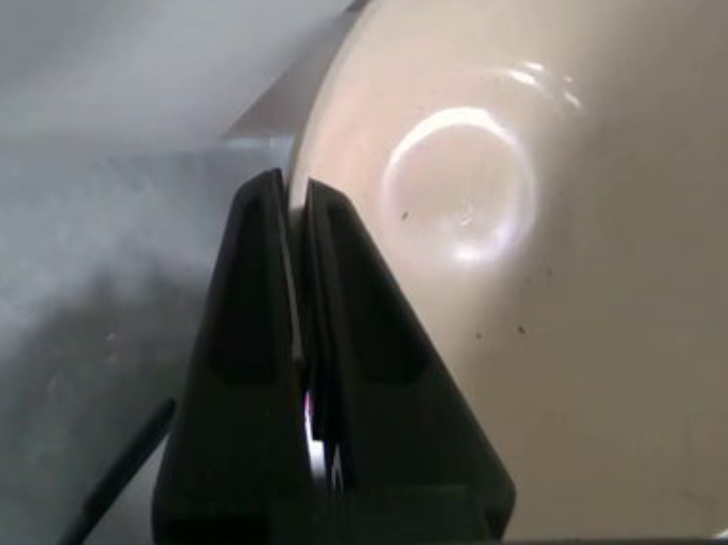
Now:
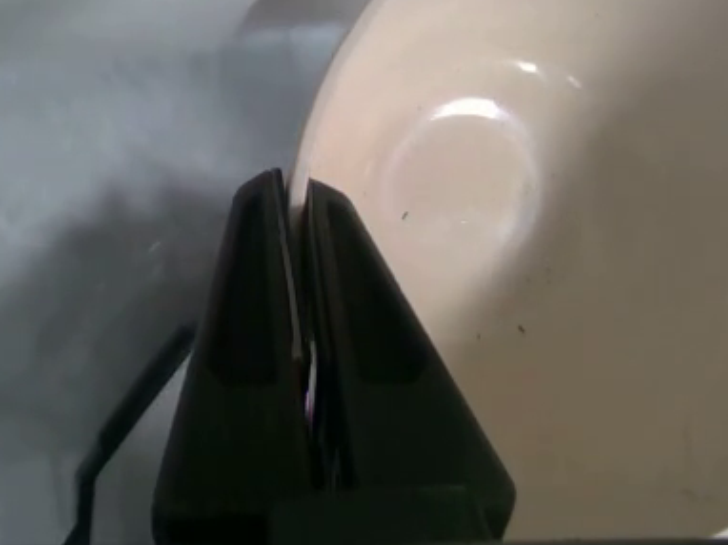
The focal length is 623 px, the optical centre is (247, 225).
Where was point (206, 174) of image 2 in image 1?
[189, 264]
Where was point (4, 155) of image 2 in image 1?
[4, 238]
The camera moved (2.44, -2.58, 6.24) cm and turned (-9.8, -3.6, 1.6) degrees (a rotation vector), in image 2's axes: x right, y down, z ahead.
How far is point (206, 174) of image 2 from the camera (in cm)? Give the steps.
In image 1: (189, 264)
Lens distortion: small
With the camera's turn undone = (189, 264) rotated by (9.8, 3.6, -1.6) degrees = (228, 158)
Parallax in x = 228 − 206 = 22 px
Pixels from centre = 228 − 247 = -19 px
Depth = (focal length × move right − pixels from centre × move ahead) / parallax = (623 × 2.44 − (-19) × 6.24) / 22 = (1520.12 − (-118.56)) / 22 = 1638.68 / 22 = 74.5 cm
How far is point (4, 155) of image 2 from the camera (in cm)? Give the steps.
In image 1: (4, 238)
Lens distortion: small
With the camera's turn undone = (4, 238) rotated by (9.8, 3.6, -1.6) degrees = (45, 138)
Parallax in x = 45 − 4 = 41 px
Pixels from centre = 45 − 247 = -202 px
Depth = (focal length × move right − pixels from centre × move ahead) / parallax = (623 × 2.44 − (-202) × 6.24) / 41 = (1520.12 − (-1260.48)) / 41 = 2780.6 / 41 = 67.8 cm
